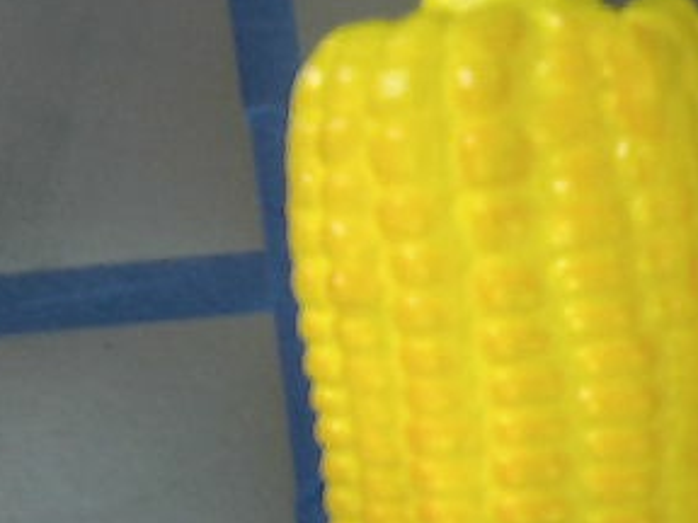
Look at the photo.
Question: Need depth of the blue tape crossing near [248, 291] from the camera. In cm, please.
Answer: 18.8 centimetres from the camera.

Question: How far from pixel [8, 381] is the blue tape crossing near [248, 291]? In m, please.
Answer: Estimated: 0.043 metres.

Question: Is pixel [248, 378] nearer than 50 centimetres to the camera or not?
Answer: yep

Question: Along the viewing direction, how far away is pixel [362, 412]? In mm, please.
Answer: Roughly 115 millimetres.

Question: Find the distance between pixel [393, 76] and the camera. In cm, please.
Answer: Looks like 11.0 centimetres.

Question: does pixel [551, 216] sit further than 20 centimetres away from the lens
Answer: nope

